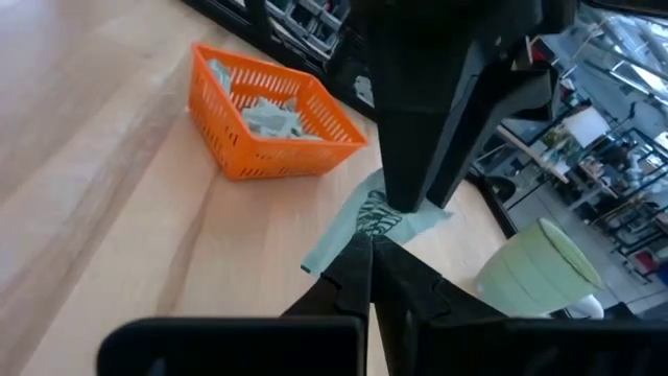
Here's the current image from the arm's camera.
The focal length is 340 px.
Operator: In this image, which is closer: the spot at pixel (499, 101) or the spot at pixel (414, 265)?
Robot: the spot at pixel (414, 265)
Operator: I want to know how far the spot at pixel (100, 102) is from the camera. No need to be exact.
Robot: 25 centimetres
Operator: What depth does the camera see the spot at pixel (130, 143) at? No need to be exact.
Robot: 24 centimetres
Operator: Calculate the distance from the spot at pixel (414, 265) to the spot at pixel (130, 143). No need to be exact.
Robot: 23 centimetres
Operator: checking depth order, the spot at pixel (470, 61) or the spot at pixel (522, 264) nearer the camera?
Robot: the spot at pixel (470, 61)
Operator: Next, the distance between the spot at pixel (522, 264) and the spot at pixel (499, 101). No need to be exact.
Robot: 27 centimetres
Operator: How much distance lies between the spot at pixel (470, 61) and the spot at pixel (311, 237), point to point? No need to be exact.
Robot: 21 centimetres
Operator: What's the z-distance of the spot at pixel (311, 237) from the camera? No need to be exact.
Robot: 29 centimetres
